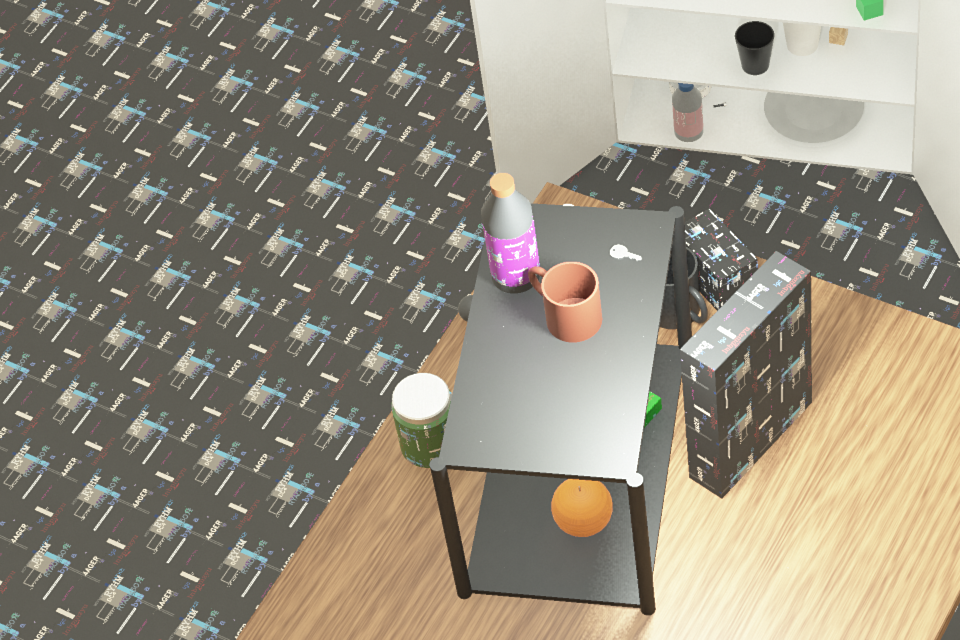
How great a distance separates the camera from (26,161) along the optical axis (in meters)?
5.279

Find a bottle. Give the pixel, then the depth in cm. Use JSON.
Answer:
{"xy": [509, 235], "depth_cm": 326.4}

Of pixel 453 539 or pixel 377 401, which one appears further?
pixel 377 401

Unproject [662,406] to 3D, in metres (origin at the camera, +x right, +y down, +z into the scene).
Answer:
(0.254, 0.120, 3.588)

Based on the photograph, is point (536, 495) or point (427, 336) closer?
point (536, 495)

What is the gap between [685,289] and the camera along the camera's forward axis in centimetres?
353.1

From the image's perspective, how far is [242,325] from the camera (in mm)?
4959

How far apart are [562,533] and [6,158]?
2200 mm

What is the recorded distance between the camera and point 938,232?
4918 millimetres

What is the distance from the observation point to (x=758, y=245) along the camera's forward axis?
4945 mm

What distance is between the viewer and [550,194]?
3.857m

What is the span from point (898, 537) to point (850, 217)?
161.5 cm

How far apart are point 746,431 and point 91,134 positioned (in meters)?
2.255

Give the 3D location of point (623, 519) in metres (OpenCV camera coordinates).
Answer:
(0.194, 0.270, 3.482)

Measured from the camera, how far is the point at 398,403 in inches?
137.94

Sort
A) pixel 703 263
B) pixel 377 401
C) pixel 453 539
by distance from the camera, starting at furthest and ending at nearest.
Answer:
1. pixel 377 401
2. pixel 703 263
3. pixel 453 539

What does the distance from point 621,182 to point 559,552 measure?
1.727 m

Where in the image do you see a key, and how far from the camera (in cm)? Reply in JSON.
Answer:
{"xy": [622, 253], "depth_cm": 337.5}

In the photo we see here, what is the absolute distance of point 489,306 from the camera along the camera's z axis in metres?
3.349
